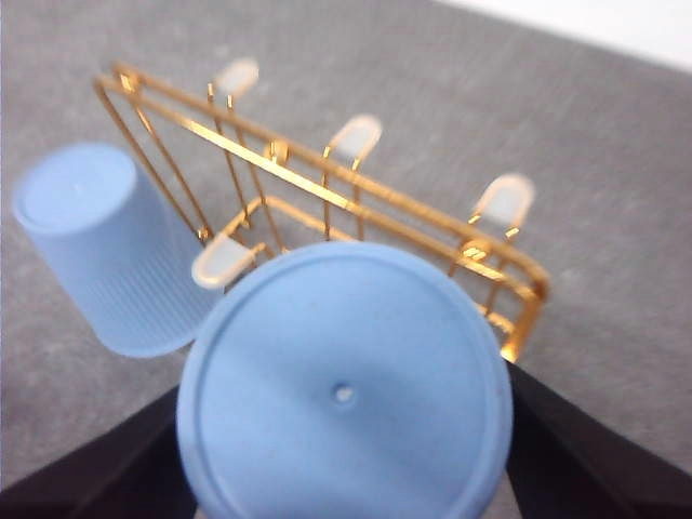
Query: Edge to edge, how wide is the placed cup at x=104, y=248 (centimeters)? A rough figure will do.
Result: Around 7 cm across.
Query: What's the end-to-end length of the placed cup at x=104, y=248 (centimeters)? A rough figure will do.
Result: Maybe 13 cm.
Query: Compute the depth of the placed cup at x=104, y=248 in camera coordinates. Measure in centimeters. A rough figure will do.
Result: Depth: 22 cm.
